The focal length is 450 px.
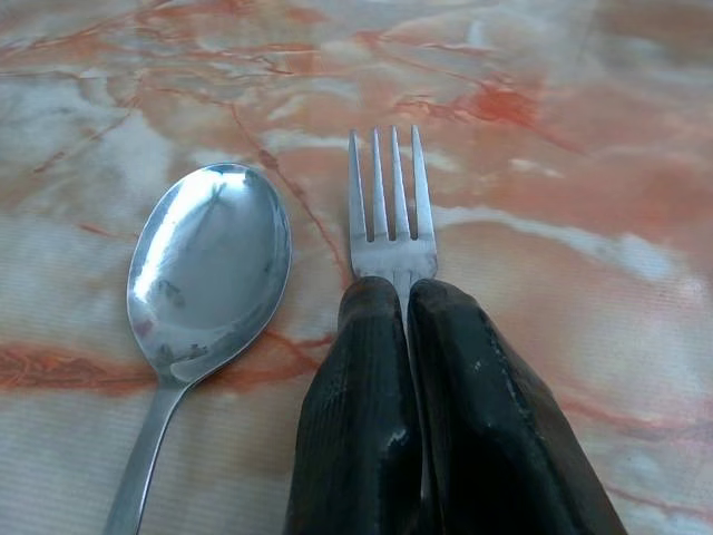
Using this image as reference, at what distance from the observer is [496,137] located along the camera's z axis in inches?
6.11

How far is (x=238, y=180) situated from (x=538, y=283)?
0.263ft

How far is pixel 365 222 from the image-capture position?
131 mm

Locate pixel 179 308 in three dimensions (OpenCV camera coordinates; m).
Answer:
(-0.039, 0.009, 0.099)

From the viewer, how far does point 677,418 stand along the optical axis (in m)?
0.090

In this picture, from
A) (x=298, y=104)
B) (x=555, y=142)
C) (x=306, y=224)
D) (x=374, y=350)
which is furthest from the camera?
(x=298, y=104)

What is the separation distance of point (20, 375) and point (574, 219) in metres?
0.147

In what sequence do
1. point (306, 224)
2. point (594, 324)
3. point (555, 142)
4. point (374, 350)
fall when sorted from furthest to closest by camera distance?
point (555, 142) > point (306, 224) > point (594, 324) > point (374, 350)

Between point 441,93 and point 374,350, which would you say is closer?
point 374,350

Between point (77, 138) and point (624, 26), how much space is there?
0.243 meters

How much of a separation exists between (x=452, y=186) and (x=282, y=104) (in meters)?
0.081

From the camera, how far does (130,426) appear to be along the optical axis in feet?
0.313

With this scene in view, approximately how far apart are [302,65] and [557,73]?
0.353ft

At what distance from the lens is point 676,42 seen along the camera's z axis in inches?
7.74

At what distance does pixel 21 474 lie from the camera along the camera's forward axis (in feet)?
0.294

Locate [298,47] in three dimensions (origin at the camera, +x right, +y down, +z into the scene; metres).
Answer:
(-0.027, -0.103, 0.209)

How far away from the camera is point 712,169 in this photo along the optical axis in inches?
5.50

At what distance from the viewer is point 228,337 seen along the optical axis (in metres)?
0.099

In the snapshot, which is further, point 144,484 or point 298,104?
point 298,104

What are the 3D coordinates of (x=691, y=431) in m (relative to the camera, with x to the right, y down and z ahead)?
(0.066, 0.032, 0.089)

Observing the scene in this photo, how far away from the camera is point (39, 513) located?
0.278 ft

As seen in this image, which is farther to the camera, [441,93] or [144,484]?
[441,93]

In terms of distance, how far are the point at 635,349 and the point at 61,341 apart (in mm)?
135
